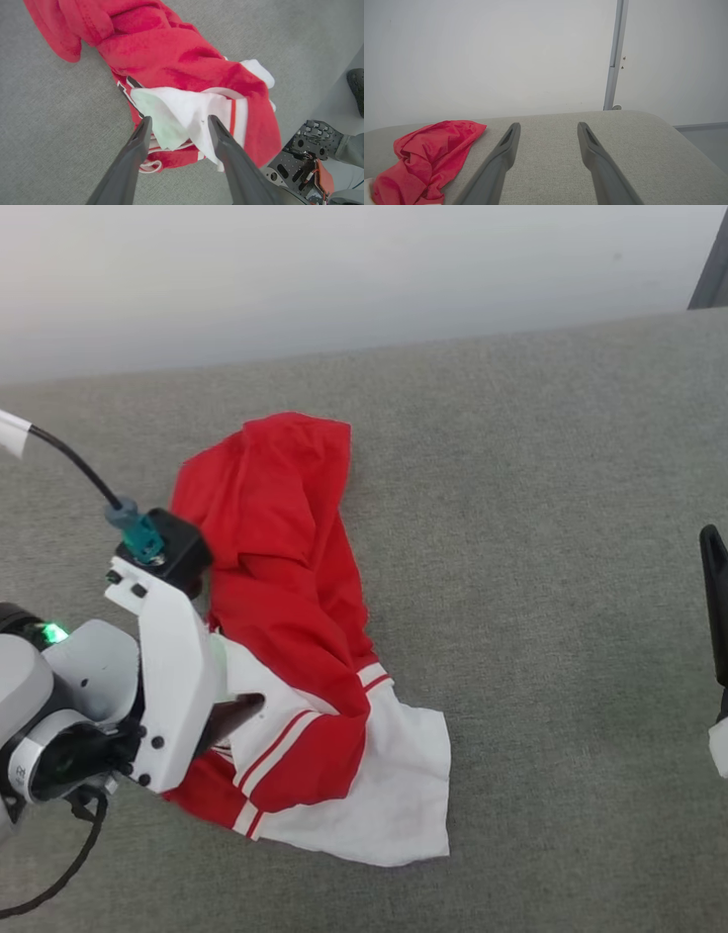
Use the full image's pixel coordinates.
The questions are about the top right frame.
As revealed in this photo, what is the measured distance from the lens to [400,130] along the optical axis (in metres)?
0.465

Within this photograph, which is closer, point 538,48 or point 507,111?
point 538,48

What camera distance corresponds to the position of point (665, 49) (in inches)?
23.09

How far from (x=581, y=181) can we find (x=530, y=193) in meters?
0.091

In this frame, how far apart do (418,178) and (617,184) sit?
30.5 cm

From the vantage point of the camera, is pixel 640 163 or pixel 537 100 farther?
pixel 537 100

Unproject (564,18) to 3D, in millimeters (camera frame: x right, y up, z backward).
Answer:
(63, 285, -479)

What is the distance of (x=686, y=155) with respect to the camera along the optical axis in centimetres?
28.5

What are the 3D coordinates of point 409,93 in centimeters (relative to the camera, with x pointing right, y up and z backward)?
(-57.5, 3.5, -58.3)

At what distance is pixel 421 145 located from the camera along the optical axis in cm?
27.2

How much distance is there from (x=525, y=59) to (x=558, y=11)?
0.198m

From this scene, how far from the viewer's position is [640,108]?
2.335 feet

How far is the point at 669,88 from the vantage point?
2.193 feet

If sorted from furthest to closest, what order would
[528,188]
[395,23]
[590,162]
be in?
1. [395,23]
2. [528,188]
3. [590,162]

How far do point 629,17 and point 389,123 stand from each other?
115.9cm

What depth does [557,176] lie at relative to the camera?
0.860 feet

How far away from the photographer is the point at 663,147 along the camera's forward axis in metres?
0.308

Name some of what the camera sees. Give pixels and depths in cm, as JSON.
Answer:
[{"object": "garment", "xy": [429, 150], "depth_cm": 27.4}]
